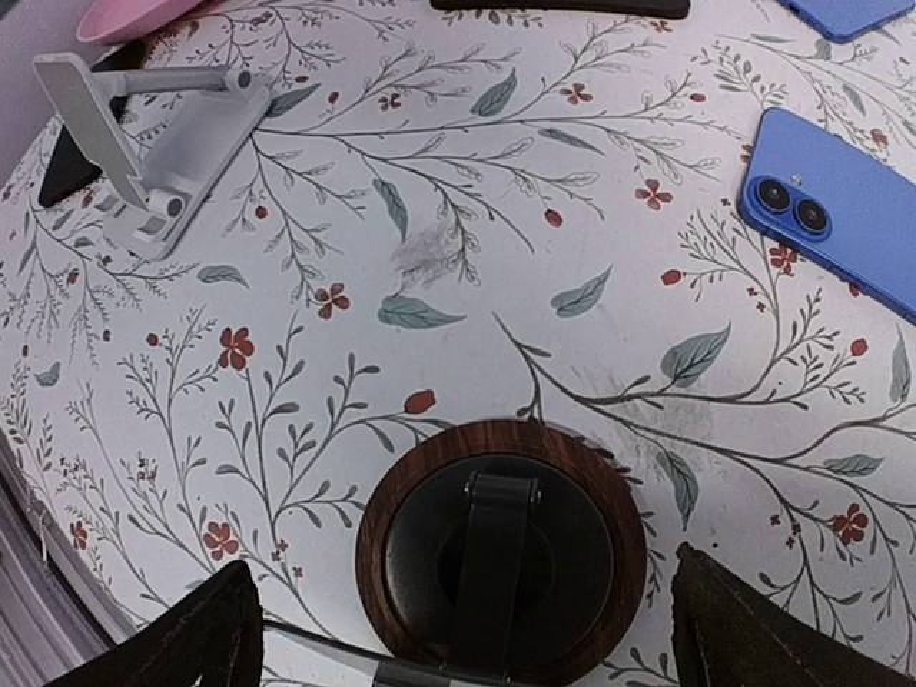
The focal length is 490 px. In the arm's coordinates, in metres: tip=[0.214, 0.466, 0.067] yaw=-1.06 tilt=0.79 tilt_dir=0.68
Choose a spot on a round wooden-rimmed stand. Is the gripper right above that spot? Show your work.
Round wooden-rimmed stand: at (580, 573)
Spot straight below the gripper: (486, 568)
Offset right in the picture ≈ 0.027 m
Offset up in the picture ≈ -0.003 m
Picture right, in the arm's axes = (cos(yaw), sin(yaw)) = (cos(-1.06), sin(-1.06)) = (0.489, -0.872)
Picture up, in the arm's axes = (-sin(yaw), cos(yaw)) = (0.872, 0.489)
Move = offset right · picture right + offset up · picture up = 0.027 · (0.489, -0.872) + (-0.003) · (0.872, 0.489) = (0.011, -0.025) m
Target = tip + move = (0.214, 0.466) + (0.011, -0.025) = (0.225, 0.441) m
Length of the move = √(0.011² + (-0.025)²) = 0.027 m
Lined up (within 0.02 m)? 0.027 ≥ 0.02, so no
